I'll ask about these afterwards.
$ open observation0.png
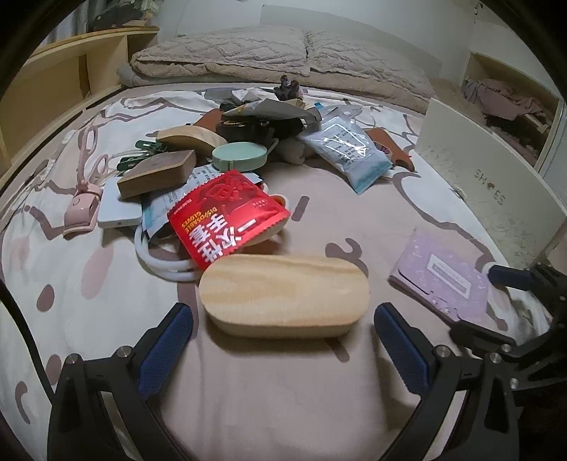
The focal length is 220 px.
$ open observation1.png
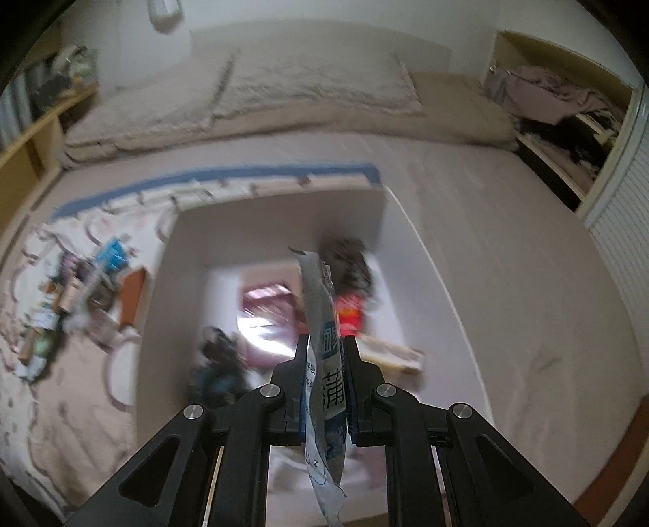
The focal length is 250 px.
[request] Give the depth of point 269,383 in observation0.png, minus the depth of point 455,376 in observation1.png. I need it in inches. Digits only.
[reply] -3.7
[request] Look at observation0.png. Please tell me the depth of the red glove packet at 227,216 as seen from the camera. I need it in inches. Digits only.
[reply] 5.1
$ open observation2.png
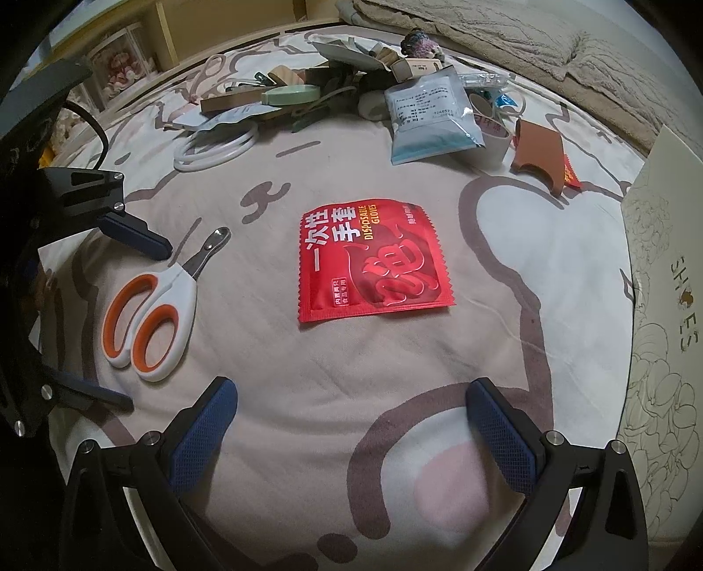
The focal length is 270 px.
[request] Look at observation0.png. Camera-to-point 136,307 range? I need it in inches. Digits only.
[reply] 4.3
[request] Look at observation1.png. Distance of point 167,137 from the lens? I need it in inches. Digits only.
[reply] 23.2
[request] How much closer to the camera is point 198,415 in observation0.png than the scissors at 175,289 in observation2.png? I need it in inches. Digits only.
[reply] 1.7
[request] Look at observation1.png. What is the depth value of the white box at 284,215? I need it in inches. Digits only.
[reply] 11.0
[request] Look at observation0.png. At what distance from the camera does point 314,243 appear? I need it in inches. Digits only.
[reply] 6.1
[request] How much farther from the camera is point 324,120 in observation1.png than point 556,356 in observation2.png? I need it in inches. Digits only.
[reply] 20.6
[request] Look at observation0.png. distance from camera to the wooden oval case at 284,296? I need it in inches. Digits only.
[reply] 3.9
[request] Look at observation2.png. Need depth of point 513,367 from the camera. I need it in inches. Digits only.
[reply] 4.2
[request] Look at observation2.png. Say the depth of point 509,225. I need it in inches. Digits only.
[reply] 5.9
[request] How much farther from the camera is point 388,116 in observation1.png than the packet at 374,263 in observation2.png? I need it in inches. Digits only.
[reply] 20.2
